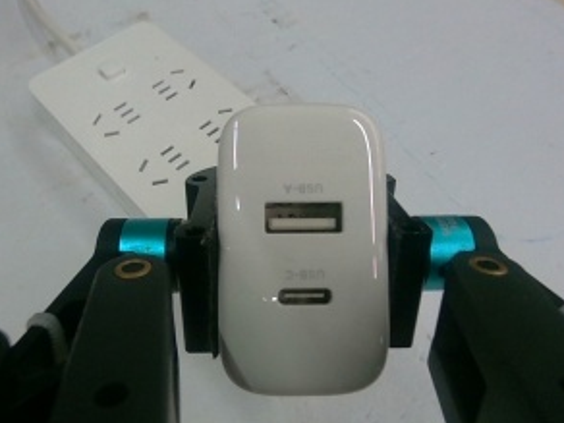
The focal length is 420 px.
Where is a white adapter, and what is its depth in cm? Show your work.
Location: (300, 170)
Edges: (302, 107), (302, 393)
Apparent span = 393 - 107 = 286 px
Real span ≈ 6.4 cm
Depth = focal length * real span / apparent span = 420 * 6.4 / 286 = 9.4 cm
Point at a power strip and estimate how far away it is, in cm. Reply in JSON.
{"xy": [140, 103], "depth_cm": 22.7}
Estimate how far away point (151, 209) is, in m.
0.19
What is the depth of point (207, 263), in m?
0.09
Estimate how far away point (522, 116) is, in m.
0.26
